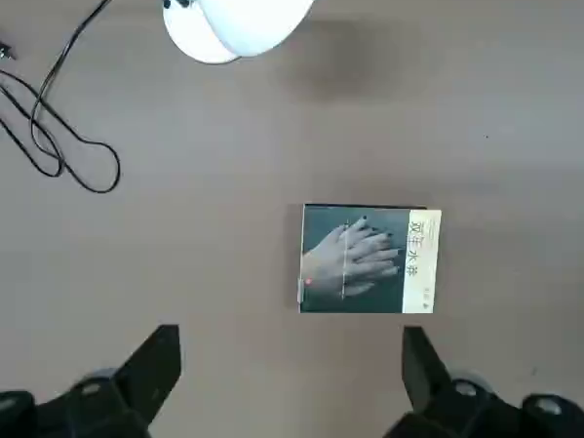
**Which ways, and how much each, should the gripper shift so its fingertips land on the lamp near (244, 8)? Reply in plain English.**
Go 45mm left, 181mm up and 141mm forward.

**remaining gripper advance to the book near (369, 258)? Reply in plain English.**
Something like 410mm.

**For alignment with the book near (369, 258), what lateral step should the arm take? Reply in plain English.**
Approximately 84mm right.

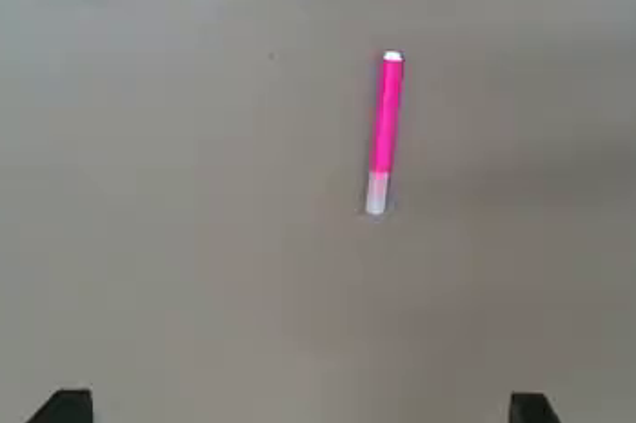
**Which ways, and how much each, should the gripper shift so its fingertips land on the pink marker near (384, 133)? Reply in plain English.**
Go 34mm right, 32mm up and 414mm forward.

